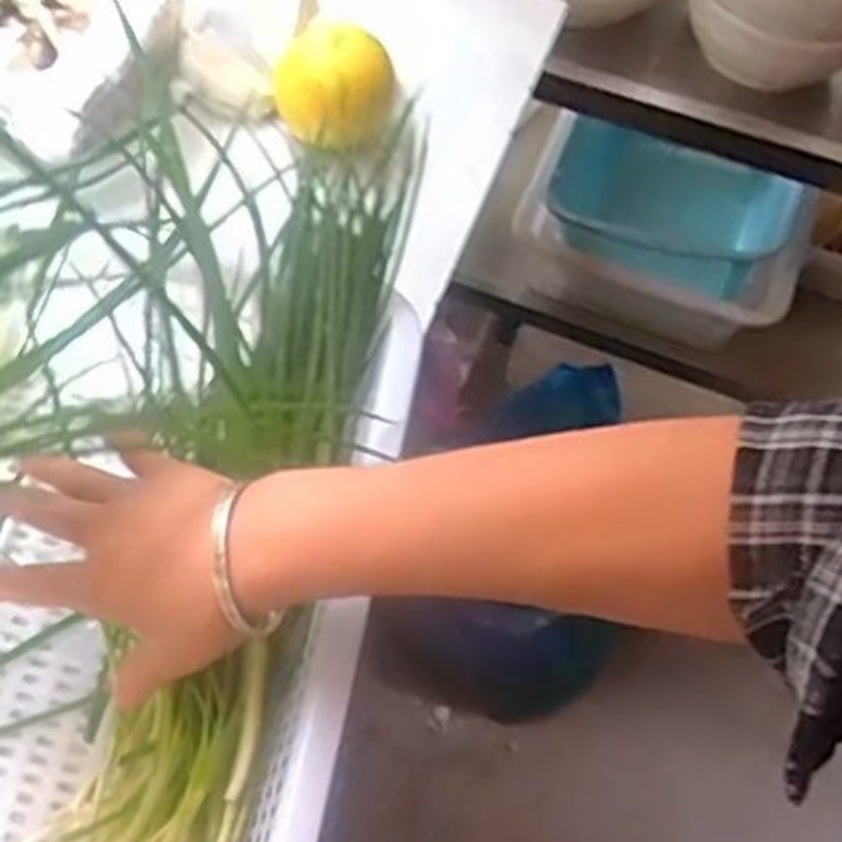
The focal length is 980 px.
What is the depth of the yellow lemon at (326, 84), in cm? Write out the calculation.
Edge pixels: (329, 18), (329, 152)
True span ≈ 9.5 cm
Span in pixels = 152 − 18 = 134 px
Distance = focal length × true span / span in pixels = 980 × 9.5 / 134 = 69.5 cm
